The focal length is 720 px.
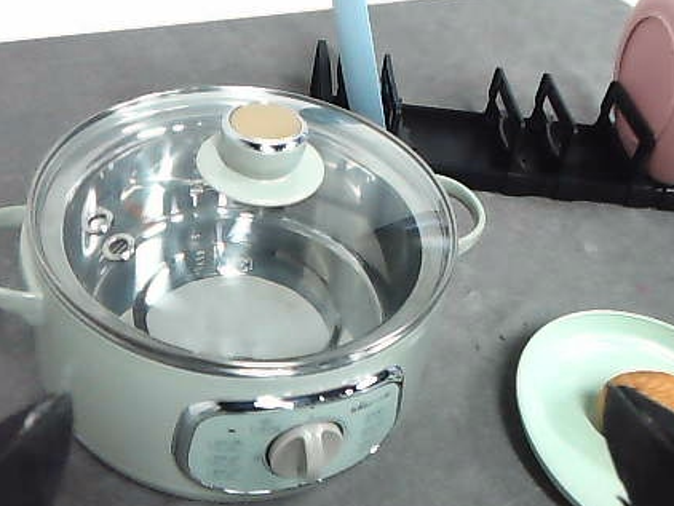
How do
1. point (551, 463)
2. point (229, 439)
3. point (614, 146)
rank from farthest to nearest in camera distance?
1. point (614, 146)
2. point (551, 463)
3. point (229, 439)

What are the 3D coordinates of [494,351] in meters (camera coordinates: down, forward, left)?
(0.076, 0.559, -0.121)

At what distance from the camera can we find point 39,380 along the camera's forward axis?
0.479 metres

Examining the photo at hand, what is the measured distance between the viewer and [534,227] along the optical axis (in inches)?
26.64

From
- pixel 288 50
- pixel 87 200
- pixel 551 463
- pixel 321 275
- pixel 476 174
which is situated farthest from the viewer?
pixel 288 50

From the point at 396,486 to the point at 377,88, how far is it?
0.310 meters

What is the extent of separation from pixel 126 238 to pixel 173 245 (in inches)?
1.43

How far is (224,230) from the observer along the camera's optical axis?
525mm

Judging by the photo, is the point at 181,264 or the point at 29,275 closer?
the point at 29,275

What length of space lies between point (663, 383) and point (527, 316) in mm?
126

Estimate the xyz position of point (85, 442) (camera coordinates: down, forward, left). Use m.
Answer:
(0.106, 0.412, 0.140)

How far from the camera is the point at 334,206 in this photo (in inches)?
20.78

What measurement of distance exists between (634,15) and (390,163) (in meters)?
0.380

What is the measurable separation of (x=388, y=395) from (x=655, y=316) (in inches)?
13.27

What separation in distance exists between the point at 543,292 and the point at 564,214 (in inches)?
4.66

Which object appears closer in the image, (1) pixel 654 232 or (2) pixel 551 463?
(2) pixel 551 463

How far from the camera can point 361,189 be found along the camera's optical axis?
20.00 inches

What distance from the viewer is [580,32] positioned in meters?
1.020

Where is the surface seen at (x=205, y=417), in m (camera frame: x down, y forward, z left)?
(0.078, 0.348, 0.063)

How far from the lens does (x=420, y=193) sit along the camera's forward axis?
0.468m

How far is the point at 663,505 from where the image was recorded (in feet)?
0.324

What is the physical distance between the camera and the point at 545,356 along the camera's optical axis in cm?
54.4

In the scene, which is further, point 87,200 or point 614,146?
point 614,146
